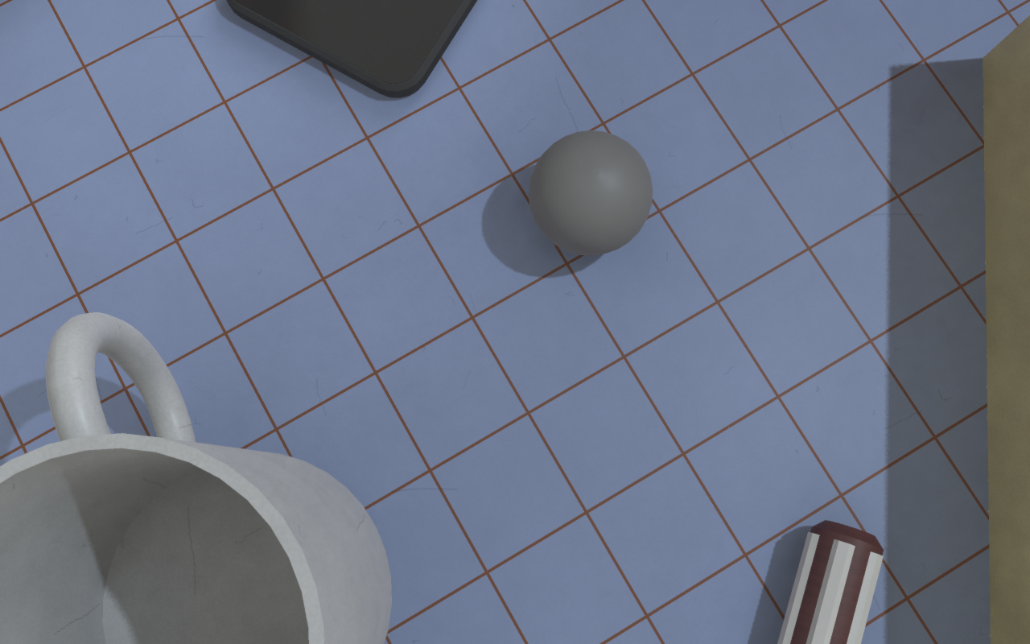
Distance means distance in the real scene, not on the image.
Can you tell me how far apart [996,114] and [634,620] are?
0.199 m

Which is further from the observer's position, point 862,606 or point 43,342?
point 43,342

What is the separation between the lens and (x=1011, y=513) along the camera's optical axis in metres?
0.254

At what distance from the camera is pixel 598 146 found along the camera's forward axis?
0.822ft

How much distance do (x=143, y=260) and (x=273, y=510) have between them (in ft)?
0.463

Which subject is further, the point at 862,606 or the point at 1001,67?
the point at 1001,67

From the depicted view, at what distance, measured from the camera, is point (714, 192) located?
0.286 metres

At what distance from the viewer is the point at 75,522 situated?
0.225m

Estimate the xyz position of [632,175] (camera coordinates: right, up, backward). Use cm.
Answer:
(3.4, 4.2, -25.1)

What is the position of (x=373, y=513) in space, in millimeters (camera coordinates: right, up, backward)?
(-43, -59, -266)

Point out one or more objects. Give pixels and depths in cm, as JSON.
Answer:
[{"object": "ball", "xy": [591, 192], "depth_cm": 24.7}]

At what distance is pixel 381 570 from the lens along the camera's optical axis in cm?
24.8

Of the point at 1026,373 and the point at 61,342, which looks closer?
the point at 61,342

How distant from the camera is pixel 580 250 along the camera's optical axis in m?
0.260

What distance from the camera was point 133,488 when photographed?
241 millimetres

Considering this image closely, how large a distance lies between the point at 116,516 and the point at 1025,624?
0.846ft

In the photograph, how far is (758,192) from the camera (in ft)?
0.937

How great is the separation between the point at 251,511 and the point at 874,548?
182 millimetres
